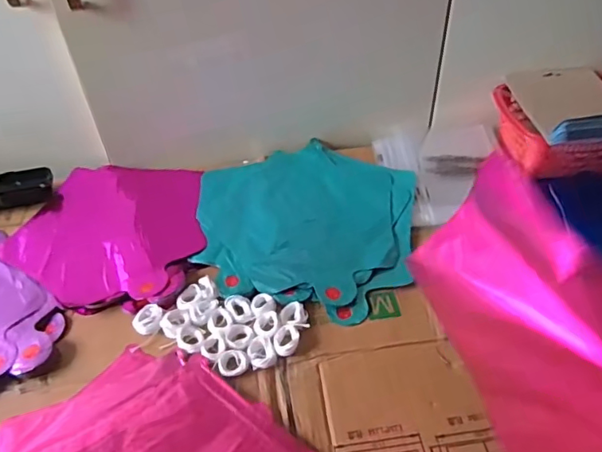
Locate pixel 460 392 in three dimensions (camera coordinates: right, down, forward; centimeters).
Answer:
(14.5, 15.1, 46.9)

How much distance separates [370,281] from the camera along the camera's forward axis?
56.1 centimetres

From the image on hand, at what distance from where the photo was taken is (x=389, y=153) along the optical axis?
2.411 ft

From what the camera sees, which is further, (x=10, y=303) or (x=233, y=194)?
(x=233, y=194)

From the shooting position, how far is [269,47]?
27.17 inches

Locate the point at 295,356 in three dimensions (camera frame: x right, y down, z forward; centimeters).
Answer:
(-0.6, 12.6, 49.9)

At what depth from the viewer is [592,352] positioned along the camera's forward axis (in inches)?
9.88

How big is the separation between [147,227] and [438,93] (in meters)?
0.45

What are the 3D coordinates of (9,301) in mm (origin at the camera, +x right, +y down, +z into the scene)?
(-313, 82, 555)

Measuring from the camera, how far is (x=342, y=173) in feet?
2.29

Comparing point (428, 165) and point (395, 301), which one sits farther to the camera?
point (428, 165)

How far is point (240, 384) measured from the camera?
1.569ft

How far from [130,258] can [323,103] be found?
341 millimetres

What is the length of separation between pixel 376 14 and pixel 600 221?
438 mm

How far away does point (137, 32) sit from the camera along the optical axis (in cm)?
64.2

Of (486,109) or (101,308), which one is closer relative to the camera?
(101,308)

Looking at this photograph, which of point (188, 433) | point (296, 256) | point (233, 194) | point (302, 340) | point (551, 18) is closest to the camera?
point (188, 433)

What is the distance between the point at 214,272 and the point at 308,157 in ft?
0.80

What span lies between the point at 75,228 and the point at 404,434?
45.2 centimetres

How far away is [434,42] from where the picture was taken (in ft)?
2.25

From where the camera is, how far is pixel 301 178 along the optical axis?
69.1 centimetres

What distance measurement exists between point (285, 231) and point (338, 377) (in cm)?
19.2

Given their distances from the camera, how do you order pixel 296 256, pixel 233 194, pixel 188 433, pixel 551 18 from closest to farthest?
pixel 188 433
pixel 296 256
pixel 233 194
pixel 551 18
